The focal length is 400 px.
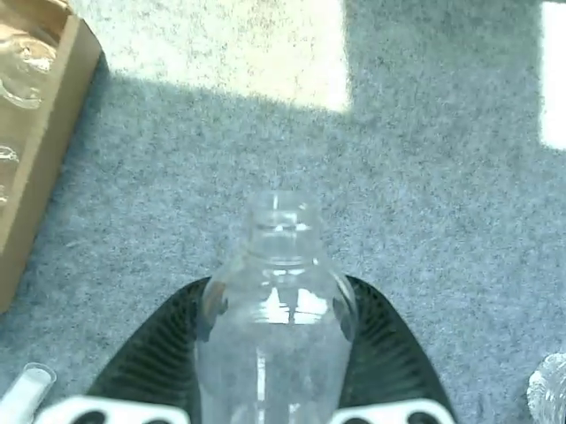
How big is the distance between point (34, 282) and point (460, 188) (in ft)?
0.845

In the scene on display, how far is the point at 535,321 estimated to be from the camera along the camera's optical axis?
10.97 inches

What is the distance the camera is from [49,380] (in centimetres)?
21.3

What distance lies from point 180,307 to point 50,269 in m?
0.150

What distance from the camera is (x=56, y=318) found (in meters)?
0.220

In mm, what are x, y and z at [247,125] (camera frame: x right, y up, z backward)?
(-27, 50, -231)

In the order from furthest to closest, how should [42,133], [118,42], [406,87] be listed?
[406,87] → [118,42] → [42,133]

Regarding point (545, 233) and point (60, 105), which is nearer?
point (60, 105)

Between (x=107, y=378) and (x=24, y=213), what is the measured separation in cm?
14.0

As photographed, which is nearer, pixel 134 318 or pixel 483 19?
pixel 134 318

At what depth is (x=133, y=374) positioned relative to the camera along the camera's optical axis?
82mm

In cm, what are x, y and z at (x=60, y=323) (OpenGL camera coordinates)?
(-12.8, -6.1, -22.0)

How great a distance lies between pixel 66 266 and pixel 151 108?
0.098 m

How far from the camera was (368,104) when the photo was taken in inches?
9.60

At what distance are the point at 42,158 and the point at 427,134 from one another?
0.700ft

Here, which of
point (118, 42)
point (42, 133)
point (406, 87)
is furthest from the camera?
point (406, 87)

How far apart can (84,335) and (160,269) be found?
54 mm

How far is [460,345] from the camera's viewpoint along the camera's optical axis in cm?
26.9

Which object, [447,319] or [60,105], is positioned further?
[447,319]

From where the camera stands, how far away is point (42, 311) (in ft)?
0.716

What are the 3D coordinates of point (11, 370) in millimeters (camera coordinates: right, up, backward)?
(-154, -87, -217)

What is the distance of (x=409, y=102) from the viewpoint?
0.249 m

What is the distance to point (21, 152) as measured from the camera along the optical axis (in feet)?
0.687
